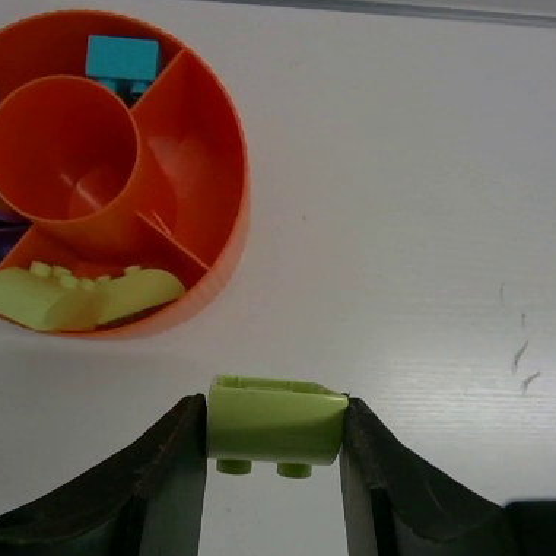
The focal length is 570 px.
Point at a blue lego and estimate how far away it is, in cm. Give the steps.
Pixel: (121, 63)
Edge pixels: (87, 64), (157, 70)
Apparent span = sqrt((157 - 87)**2 + (70 - 64)**2) = 70 px
Real span ~ 3.2 cm
Distance = focal length * real span / apparent span = 570 * 3.2 / 70 = 26.1 cm
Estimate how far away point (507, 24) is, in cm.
37.3
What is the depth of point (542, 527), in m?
0.033
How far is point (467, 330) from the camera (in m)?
0.356
